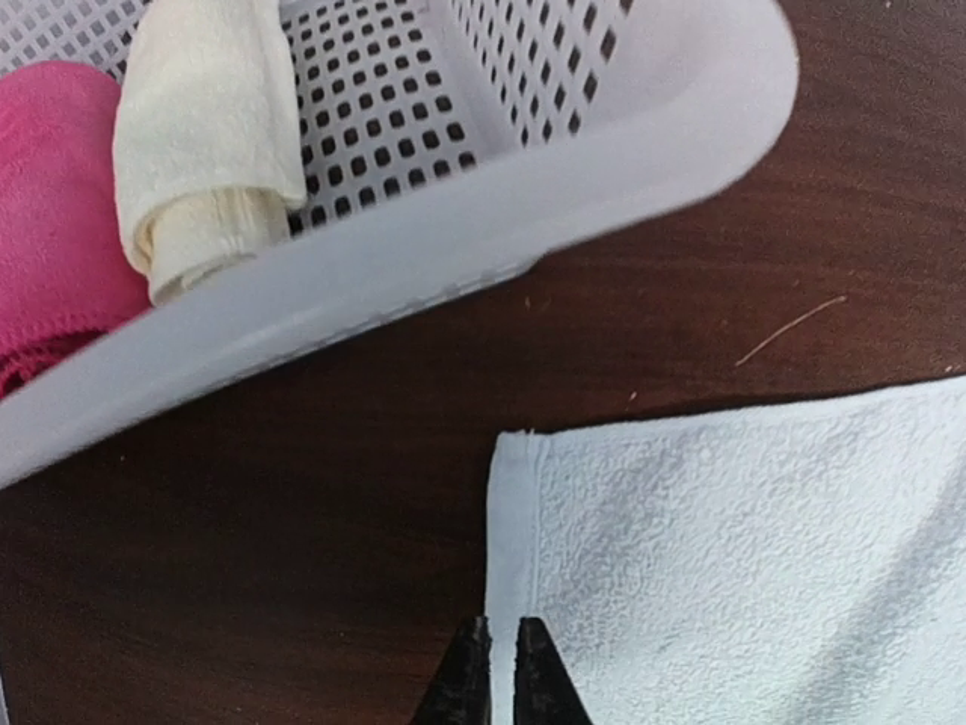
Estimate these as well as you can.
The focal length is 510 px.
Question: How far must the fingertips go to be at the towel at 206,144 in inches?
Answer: 6.3 in

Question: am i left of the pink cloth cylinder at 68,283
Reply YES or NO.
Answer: NO

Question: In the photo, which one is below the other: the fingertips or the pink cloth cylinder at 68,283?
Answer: the fingertips

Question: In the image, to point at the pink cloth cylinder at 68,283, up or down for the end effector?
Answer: up

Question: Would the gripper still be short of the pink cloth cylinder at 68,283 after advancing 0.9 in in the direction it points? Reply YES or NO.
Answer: YES

